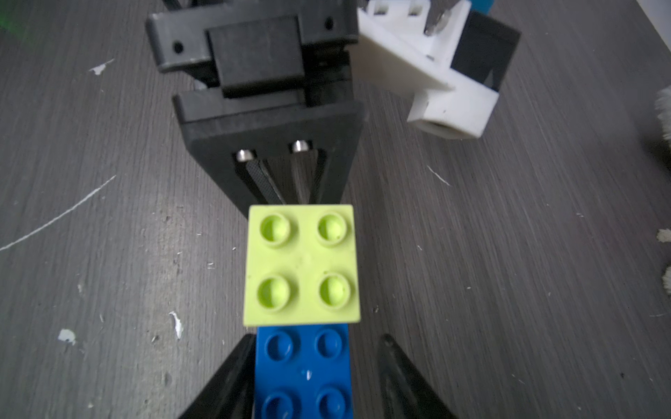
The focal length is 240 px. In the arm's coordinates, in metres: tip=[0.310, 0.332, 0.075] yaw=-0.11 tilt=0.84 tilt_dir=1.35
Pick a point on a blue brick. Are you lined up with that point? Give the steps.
Blue brick: at (303, 374)
Spot straight below the gripper: (324, 345)
Gap right in the image: about -0.010 m
Gap up in the image: about -0.005 m
Image right, in the arm's axes = (cos(yaw), sin(yaw)) = (cos(-0.11), sin(-0.11)) = (0.994, -0.110)
Image up, in the arm's axes = (-sin(yaw), cos(yaw)) = (0.110, 0.994)
Move = gap right * image right + gap up * image up = -0.010 * (0.994, -0.110) + (-0.005) * (0.110, 0.994) = (-0.010, -0.004) m
Goal = tip + move = (0.310, 0.332) + (-0.010, -0.004) = (0.300, 0.328) m
Length of the move = sqrt((-0.010)^2 + (-0.004)^2) = 0.011 m
Lined up (within 0.02 m)? 0.011 < 0.02, so yes
